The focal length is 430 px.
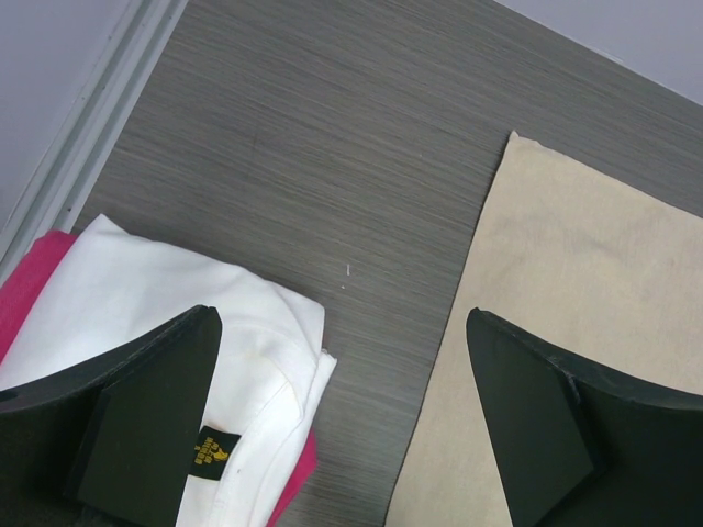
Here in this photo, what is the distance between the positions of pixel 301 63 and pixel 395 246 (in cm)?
21.4

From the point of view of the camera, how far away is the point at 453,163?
462 mm

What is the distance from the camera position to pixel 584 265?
1.553 ft

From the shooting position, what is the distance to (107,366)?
0.09 metres

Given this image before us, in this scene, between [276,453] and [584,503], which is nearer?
[584,503]

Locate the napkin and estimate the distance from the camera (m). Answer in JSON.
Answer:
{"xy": [593, 275], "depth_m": 0.474}

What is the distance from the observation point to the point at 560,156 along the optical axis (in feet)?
1.61

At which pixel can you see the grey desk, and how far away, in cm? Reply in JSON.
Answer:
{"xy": [330, 143], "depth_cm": 43.7}

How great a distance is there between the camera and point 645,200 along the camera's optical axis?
506 mm

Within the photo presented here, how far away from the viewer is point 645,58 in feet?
1.68

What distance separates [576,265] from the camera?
47.1 cm

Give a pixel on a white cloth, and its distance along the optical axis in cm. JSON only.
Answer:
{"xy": [132, 296], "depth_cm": 32.7}

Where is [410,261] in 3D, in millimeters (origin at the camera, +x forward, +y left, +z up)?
(435, -58, 4)

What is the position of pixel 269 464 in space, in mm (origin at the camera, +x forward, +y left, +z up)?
(338, 65, -157)

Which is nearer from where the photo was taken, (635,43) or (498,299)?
(498,299)

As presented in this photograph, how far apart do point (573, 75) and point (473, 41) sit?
0.13 meters

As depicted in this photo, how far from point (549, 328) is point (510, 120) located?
0.23 m

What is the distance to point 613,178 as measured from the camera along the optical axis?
0.50 m

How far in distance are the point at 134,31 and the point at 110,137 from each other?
0.13 m

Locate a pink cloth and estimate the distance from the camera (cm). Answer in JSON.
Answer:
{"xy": [31, 288], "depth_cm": 32.5}
